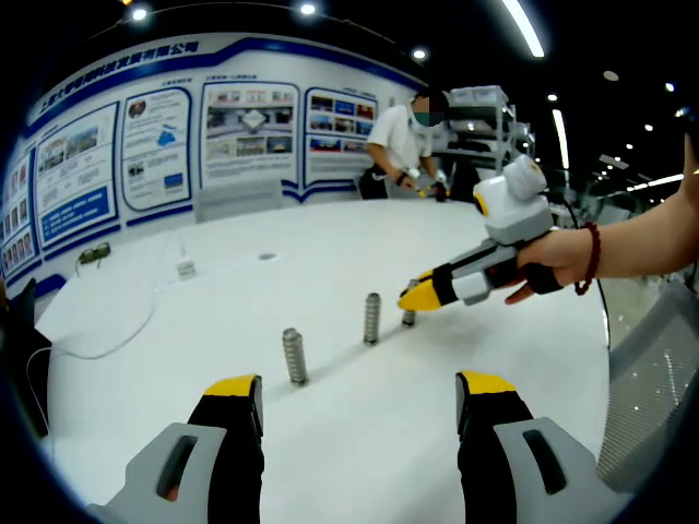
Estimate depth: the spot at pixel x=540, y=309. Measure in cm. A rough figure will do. roughly 28 centimetres
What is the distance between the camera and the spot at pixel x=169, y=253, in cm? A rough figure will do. roughly 48 centimetres
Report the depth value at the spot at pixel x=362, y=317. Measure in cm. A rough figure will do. roughly 28 centimetres
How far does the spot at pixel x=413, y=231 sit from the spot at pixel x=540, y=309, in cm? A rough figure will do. roughly 45 centimetres
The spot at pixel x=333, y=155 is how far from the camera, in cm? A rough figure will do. roughly 230 centimetres
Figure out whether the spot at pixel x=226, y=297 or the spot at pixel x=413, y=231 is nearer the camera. the spot at pixel x=226, y=297
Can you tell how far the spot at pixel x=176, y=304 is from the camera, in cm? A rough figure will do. roughly 28 centimetres
